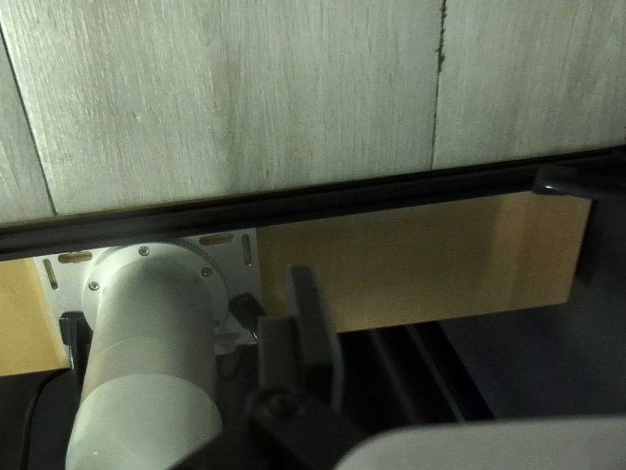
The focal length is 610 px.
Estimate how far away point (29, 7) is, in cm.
40.4
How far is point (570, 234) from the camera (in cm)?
53.5
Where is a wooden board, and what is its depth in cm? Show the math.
Pixel: (473, 257)
Edge pixels: (262, 285), (580, 242)
Size in pixels = √((580 − 262)² + (285 − 242)²) = 321 px
Real size ≈ 28.7 cm
Depth = focal length × real size / size in pixels = 610 × 28.7 / 321 = 54.5 cm
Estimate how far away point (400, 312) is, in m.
0.569
